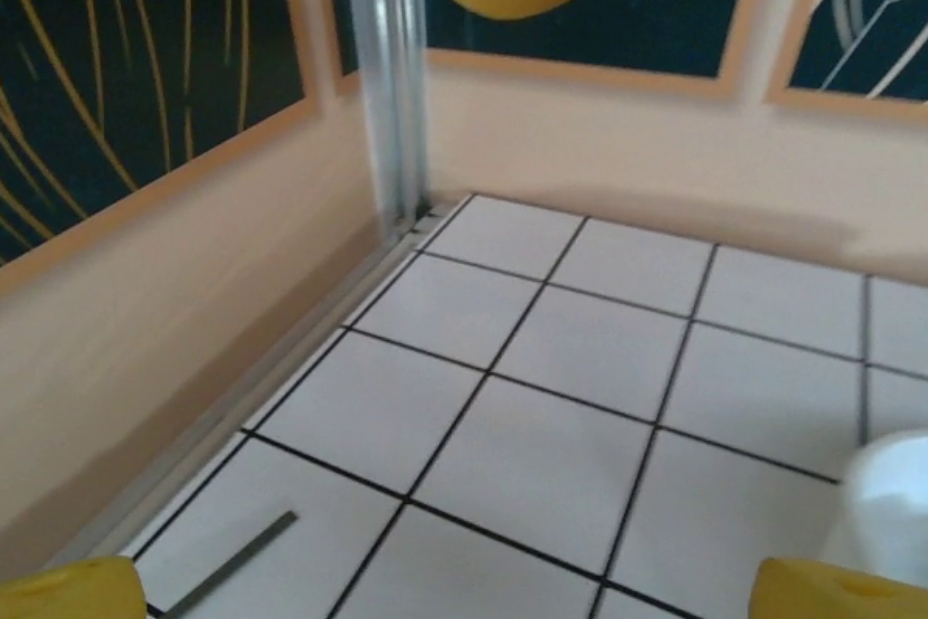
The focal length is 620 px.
In this image, is the white bin seen at (x=896, y=461) less than 500 millimeters from the tips of the fingers? Yes or no?
=> yes
